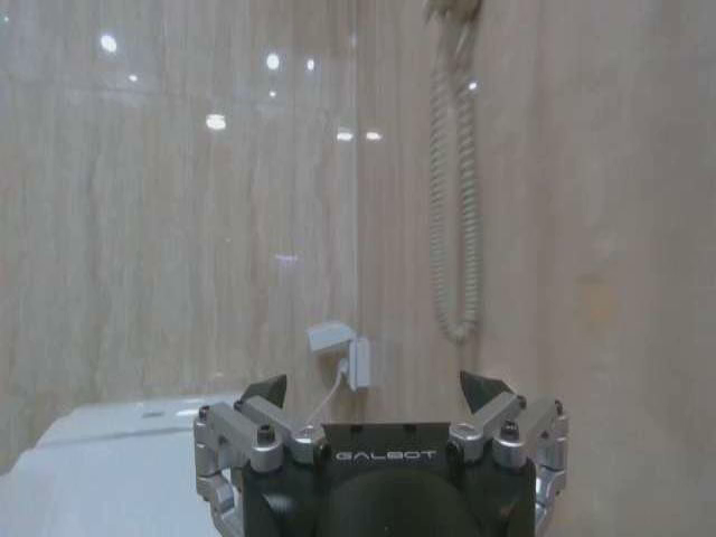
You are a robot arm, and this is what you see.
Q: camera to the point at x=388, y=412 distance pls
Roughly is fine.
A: The point at x=388, y=412 has a depth from the camera of 72 centimetres.
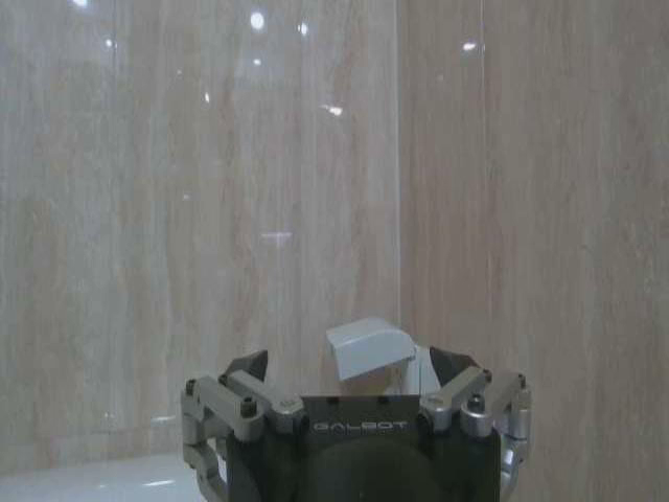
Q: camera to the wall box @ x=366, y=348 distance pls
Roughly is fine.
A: The wall box @ x=366, y=348 has a depth from the camera of 45 centimetres.
